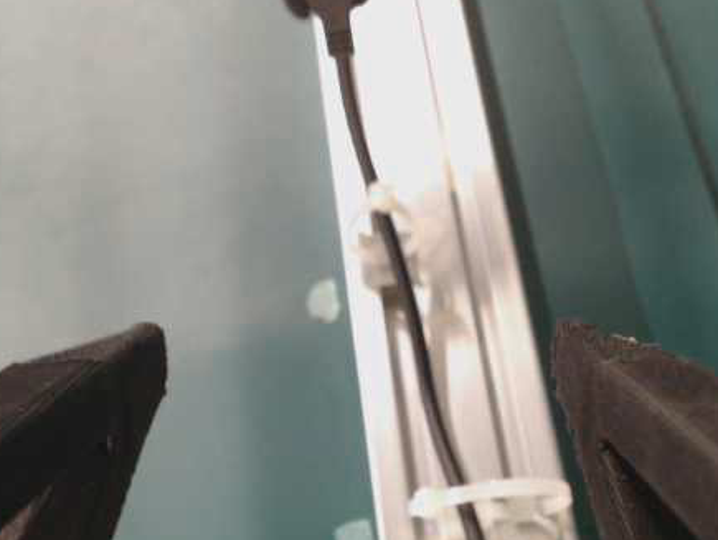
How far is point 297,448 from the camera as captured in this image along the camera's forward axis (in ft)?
1.234

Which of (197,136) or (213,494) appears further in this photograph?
(197,136)

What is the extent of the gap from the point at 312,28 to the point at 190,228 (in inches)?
4.52

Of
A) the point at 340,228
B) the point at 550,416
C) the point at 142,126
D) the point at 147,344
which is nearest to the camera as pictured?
the point at 147,344

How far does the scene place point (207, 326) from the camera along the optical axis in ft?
1.339

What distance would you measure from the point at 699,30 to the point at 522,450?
0.718 ft

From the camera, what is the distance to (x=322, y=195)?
43.6 cm

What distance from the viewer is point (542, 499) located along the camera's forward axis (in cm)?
32.0

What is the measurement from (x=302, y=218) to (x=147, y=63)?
4.55 inches

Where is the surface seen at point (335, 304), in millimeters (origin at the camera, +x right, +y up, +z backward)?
(-9, -13, -407)

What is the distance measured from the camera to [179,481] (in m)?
0.375

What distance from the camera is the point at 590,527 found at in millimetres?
345

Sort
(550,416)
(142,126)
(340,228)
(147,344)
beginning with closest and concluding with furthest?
1. (147,344)
2. (550,416)
3. (340,228)
4. (142,126)

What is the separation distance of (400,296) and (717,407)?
0.892ft

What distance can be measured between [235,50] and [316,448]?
0.198 metres

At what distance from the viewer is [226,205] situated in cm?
43.8

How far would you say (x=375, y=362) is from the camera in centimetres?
36.7

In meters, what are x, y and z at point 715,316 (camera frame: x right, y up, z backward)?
(0.127, -0.017, -0.383)

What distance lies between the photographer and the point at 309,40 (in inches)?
18.96

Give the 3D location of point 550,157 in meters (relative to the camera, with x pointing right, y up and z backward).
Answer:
(0.076, 0.045, -0.430)

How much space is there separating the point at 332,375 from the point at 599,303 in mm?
101

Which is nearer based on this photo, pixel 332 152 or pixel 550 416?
pixel 550 416

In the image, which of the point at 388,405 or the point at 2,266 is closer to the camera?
the point at 388,405
